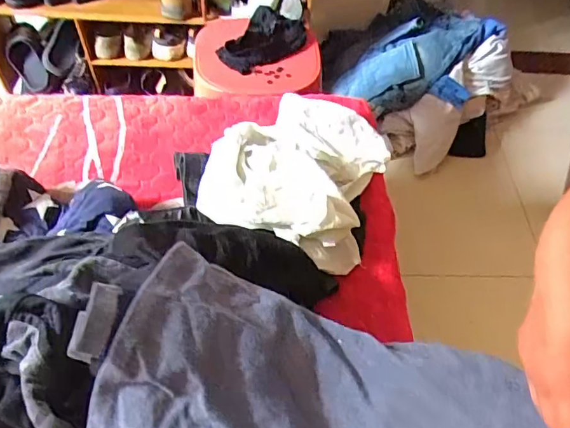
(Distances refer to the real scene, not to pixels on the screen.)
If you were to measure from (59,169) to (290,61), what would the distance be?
541 mm

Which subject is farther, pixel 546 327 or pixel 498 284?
pixel 498 284

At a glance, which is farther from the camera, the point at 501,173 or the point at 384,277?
the point at 501,173

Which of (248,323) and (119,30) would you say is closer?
(248,323)

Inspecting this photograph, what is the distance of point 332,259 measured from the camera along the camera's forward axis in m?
0.77

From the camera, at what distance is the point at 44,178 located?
903 mm

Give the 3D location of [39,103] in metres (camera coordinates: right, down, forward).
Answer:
(-0.481, -0.217, 1.012)

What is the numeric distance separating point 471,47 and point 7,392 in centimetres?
161.6

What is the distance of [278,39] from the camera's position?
113.5 centimetres

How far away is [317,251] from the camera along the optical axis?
758 mm

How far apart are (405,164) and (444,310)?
47.8 cm

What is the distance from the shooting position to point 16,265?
0.68 metres

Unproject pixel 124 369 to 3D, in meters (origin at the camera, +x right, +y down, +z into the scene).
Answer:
(-0.125, 0.121, 0.397)

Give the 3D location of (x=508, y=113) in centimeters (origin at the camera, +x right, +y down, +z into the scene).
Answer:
(77.2, -34.6, 170.7)

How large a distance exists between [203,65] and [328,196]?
493mm

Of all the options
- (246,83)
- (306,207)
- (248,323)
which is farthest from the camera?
(246,83)

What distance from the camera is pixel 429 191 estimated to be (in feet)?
5.11

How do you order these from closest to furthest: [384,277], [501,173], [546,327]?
[546,327]
[384,277]
[501,173]

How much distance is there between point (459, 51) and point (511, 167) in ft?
1.41

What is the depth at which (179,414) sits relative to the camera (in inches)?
16.14

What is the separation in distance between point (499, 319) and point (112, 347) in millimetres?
1261

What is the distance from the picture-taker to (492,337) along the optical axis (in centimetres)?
138.2

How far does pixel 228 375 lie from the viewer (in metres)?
0.42
